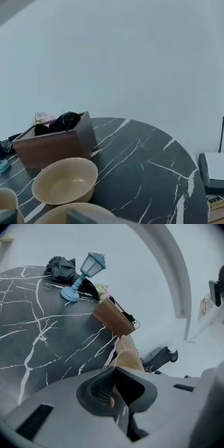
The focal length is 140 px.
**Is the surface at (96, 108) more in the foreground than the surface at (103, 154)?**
no

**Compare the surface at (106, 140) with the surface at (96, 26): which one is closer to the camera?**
the surface at (106, 140)

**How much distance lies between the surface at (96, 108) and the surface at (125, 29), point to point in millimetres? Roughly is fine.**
353 mm

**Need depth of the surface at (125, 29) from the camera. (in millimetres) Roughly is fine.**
586 mm

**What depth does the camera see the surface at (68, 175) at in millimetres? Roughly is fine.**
245 mm

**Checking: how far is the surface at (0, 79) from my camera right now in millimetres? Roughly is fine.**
574 mm

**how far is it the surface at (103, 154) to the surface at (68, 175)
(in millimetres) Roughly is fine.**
119 mm

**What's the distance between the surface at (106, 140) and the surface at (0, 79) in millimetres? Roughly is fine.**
627 mm

